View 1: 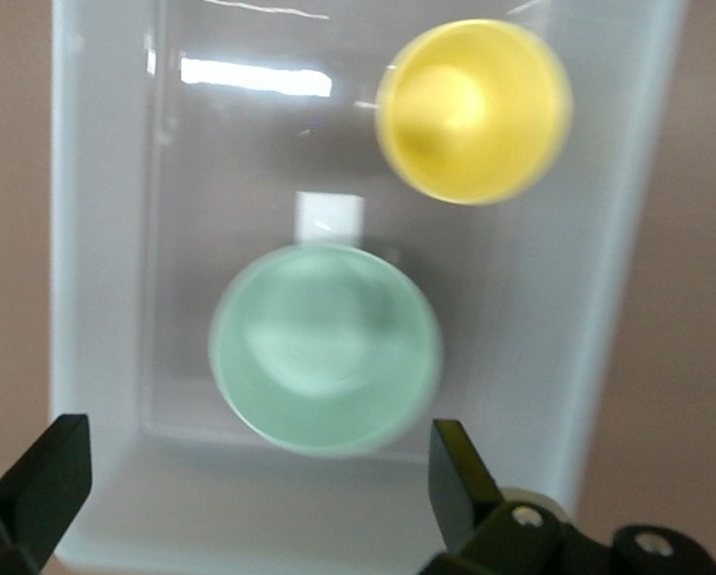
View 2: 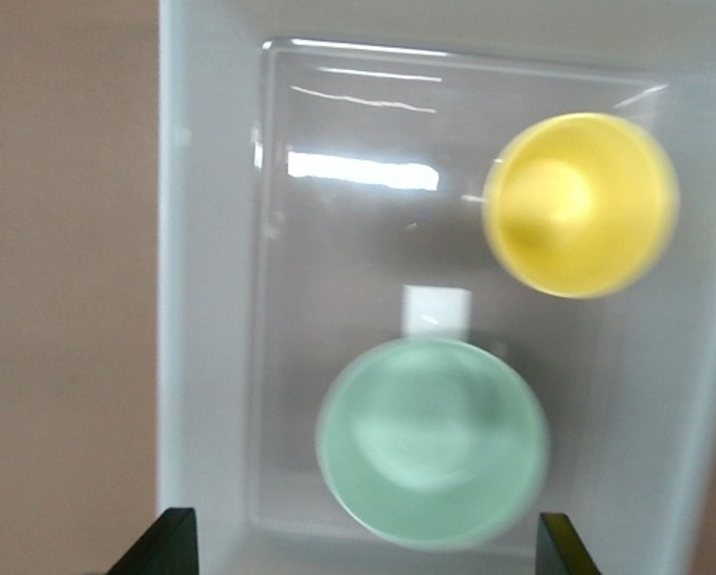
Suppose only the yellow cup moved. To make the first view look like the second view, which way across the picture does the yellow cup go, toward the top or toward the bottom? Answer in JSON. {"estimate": "toward the bottom"}
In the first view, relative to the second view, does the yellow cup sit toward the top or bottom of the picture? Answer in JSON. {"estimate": "top"}
